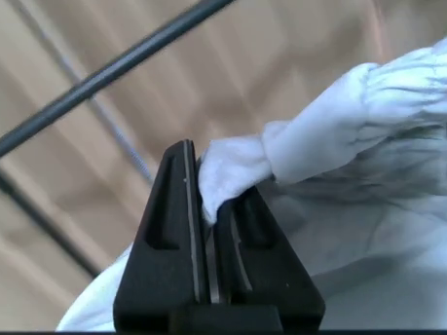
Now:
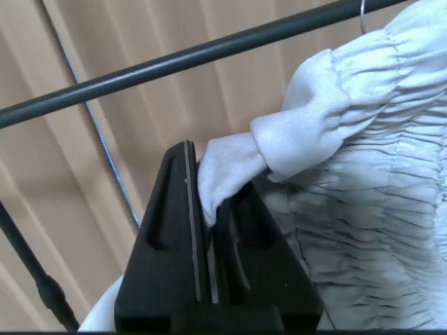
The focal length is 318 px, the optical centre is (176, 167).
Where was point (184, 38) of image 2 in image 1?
[171, 11]
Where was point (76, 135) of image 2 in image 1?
[93, 137]
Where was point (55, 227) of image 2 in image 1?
[98, 232]
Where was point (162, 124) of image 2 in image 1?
[172, 103]
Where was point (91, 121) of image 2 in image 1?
[101, 116]
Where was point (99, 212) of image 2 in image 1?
[135, 207]
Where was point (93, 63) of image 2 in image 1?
[91, 62]
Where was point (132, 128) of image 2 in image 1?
[145, 115]
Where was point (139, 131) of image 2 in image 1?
[152, 117]
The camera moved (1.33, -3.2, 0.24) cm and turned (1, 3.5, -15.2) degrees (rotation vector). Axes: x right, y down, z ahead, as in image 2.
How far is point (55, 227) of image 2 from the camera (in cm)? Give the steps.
In image 1: (98, 232)
Lens distortion: small
With the camera's turn undone = (98, 232) rotated by (-1, -3.5, 15.2) degrees = (62, 213)
Disparity in y = 213 − 227 = -14 px
Pixels from centre = 213 − 167 = 46 px
Depth = (focal length × move down − pixels from centre × move ahead) / disparity = (318 × (-3.2) − 46 × 0.24) / (-14) = (-1017.6 − 11.04) / (-14) = -1028.64 / (-14) = 73.5 cm
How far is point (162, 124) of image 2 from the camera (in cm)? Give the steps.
In image 1: (172, 103)
Lens distortion: small
With the camera's turn undone = (172, 103) rotated by (-1, -3.5, 15.2) degrees = (169, 107)
Disparity in y = 107 − 124 = -17 px
Pixels from centre = 107 − 167 = -60 px
Depth = (focal length × move down − pixels from centre × move ahead) / disparity = (318 × (-3.2) − (-60) × 0.24) / (-17) = (-1017.6 − (-14.4)) / (-17) = -1003.2 / (-17) = 59.0 cm
